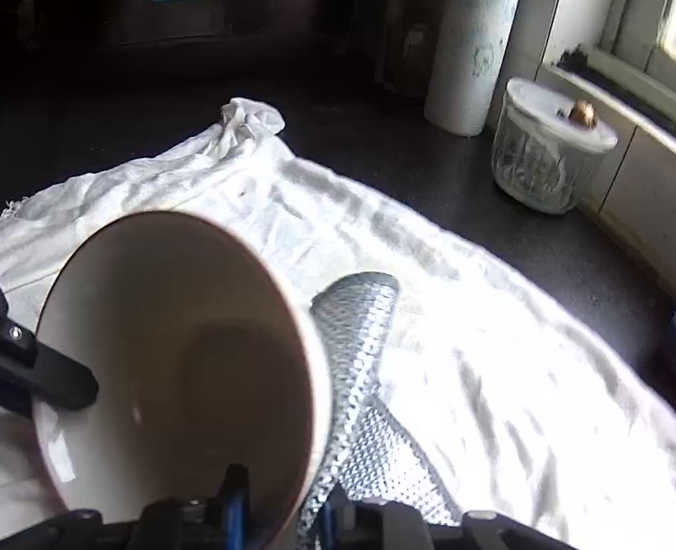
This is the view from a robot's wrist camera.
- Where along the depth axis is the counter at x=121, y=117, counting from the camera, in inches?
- About 16.7 in.
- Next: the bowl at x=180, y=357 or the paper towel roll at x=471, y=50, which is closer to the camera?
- The bowl.
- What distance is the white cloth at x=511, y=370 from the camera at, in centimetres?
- About 24.8 cm.
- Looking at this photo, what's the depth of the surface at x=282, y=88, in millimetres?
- About 524 mm.
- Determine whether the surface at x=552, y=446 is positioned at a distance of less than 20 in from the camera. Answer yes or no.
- Yes.
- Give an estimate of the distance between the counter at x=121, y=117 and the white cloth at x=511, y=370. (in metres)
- About 0.396 m.
